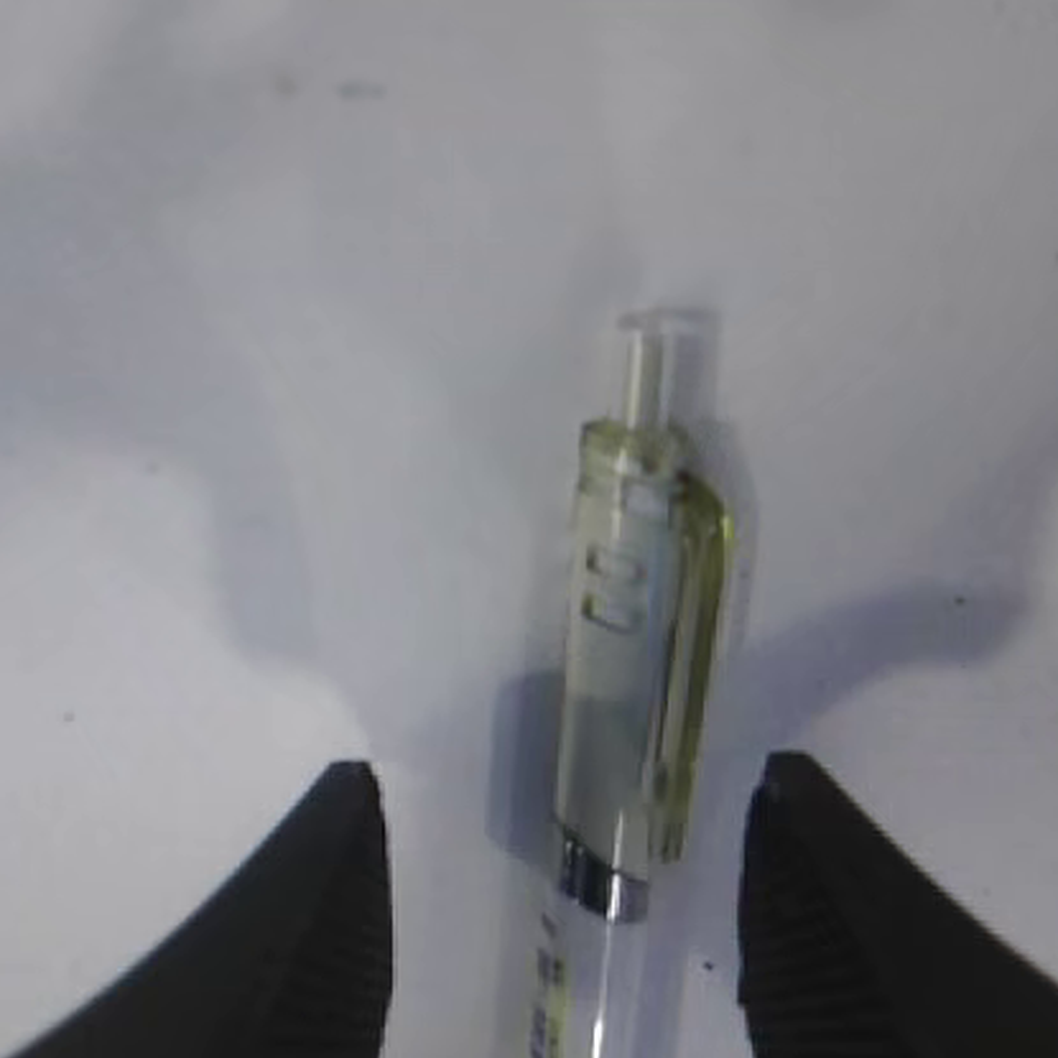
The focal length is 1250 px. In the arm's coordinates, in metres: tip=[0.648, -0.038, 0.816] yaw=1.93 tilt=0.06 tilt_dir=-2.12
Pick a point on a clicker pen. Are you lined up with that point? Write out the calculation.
Clicker pen: at (623, 811)
Spot straight below the gripper: (561, 746)
Offset right in the image ≈ 0.006 m
Offset up in the image ≈ -0.007 m
Image right, in the arm's axes = (cos(yaw), sin(yaw)) = (cos(1.93), sin(1.93)) = (-0.352, 0.936)
Image up, in the arm's axes = (-sin(yaw), cos(yaw)) = (-0.936, -0.352)
Move = offset right · image right + offset up · image up = 0.006 · (-0.352, 0.936) + (-0.007) · (-0.936, -0.352) = (0.004, 0.008) m
New position = tip + move = (0.648, -0.038) + (0.004, 0.008) = (0.652, -0.030) m
Distance to move = √(0.004² + 0.008²) = 0.009 m
Lined up (within 0.02 m)? 0.009 < 0.02, so yes
